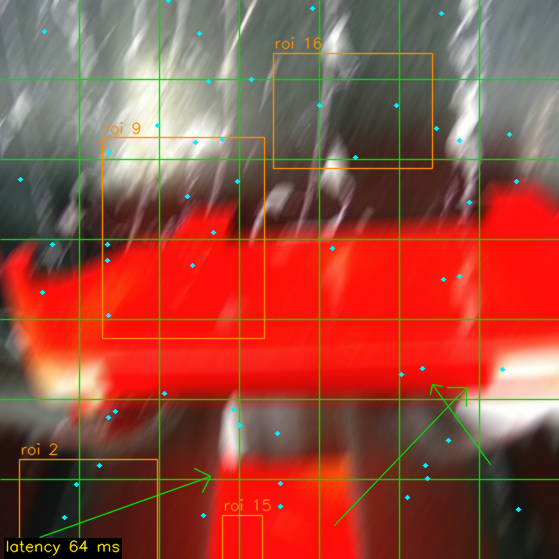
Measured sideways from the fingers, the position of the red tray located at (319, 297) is 0.9 cm to the right.
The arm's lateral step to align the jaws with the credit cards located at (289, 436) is 0.2 cm to the right.
